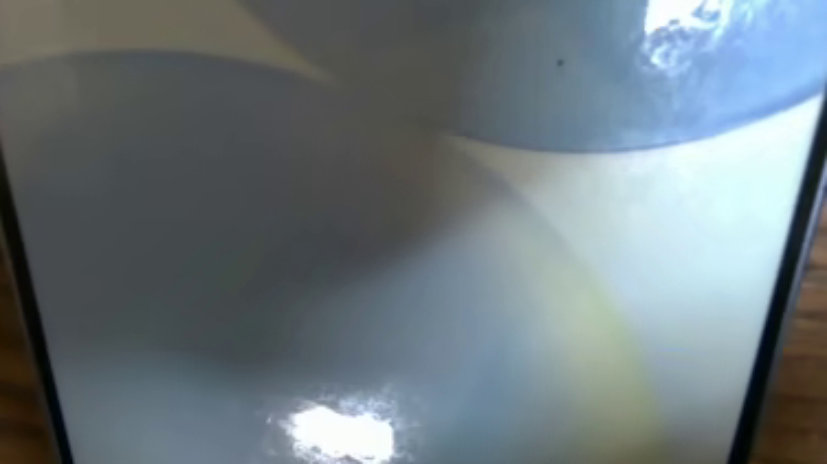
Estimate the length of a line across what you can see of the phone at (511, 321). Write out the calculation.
Actual size ≈ 7.4 cm
Edges: (25, 321), (784, 321)
Apparent size = 784 - 25 = 759 px
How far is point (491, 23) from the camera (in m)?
0.056
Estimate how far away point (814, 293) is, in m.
0.077
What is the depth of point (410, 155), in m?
0.061
